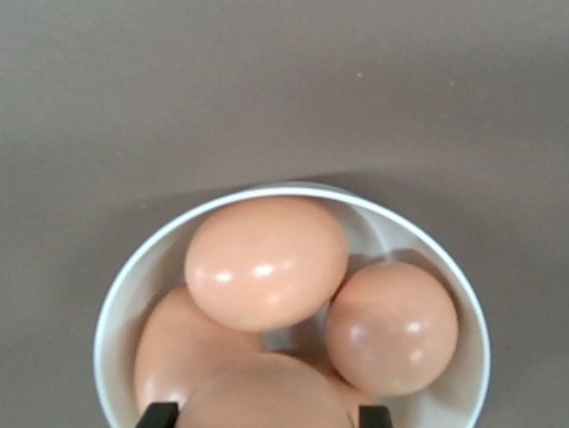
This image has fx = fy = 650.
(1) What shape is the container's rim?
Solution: Round
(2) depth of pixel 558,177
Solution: 8.6 inches
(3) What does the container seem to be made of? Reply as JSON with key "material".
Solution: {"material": "plastic or ceramic"}
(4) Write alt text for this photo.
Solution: Several brown eggs sit in a white bowl on a plain grey-brown surface, with dark gripper tips at the bottom edge.
